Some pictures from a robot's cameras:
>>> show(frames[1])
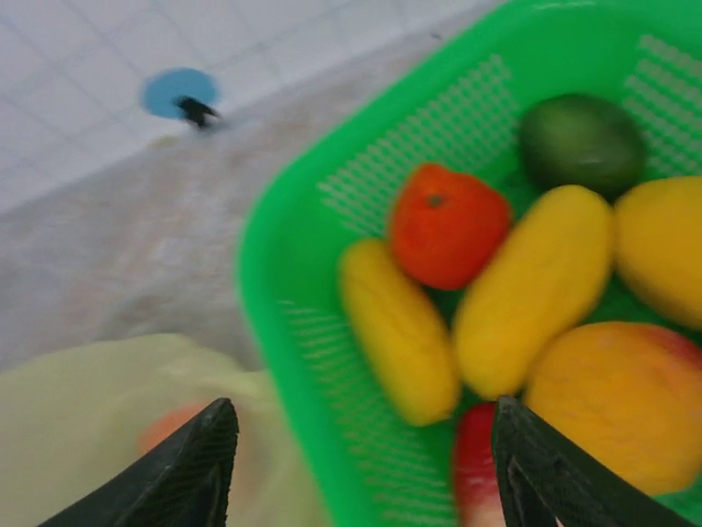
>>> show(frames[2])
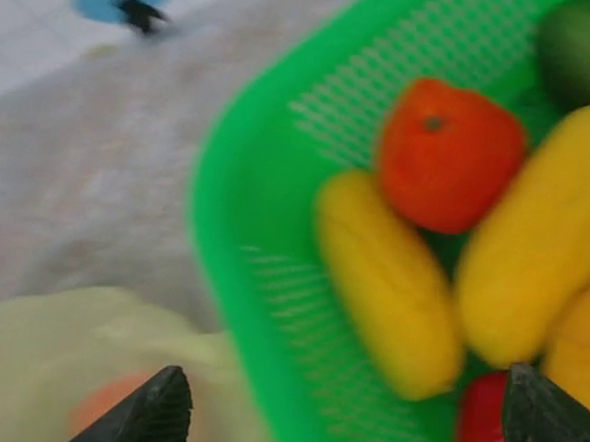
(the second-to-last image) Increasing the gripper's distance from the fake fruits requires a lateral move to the left.
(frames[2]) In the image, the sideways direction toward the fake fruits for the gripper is right.
